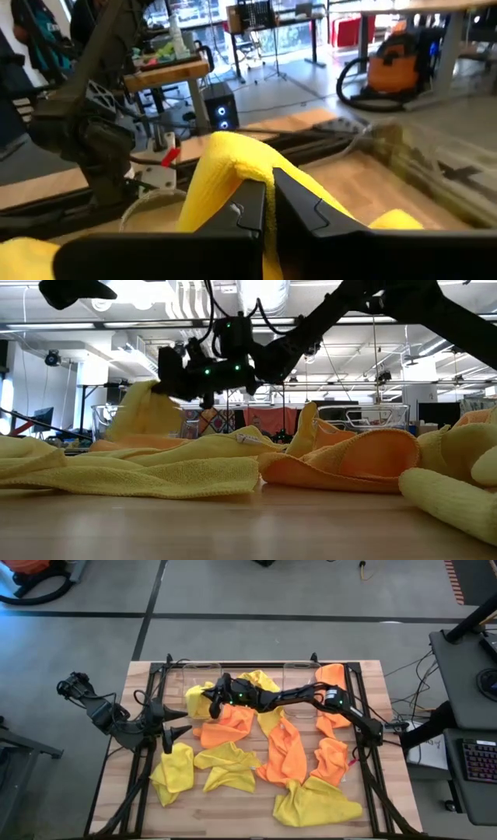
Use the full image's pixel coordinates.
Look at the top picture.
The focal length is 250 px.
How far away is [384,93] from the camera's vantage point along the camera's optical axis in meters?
2.530

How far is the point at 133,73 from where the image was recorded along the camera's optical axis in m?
1.265

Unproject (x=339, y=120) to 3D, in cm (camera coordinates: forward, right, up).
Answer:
(43.7, 15.9, 3.0)

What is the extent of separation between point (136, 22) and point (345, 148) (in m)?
0.359

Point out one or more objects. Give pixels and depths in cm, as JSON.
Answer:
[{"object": "yellow towel", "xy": [232, 159], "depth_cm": 10.0}]

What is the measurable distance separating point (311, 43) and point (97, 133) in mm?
4305

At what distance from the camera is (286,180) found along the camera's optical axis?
3.54 inches

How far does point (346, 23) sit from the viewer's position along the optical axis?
13.059ft

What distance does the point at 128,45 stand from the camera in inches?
13.60

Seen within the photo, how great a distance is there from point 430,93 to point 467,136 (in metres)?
0.796

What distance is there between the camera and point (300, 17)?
3.803m

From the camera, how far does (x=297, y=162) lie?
0.378m

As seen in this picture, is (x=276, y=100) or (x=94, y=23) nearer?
(x=94, y=23)

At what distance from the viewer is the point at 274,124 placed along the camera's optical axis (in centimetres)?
50.4

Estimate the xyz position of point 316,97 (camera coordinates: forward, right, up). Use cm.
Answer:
(289.1, 79.1, 46.1)

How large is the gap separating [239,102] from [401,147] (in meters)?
2.864

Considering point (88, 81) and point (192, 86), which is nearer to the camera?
point (88, 81)

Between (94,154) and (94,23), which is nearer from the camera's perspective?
(94,154)
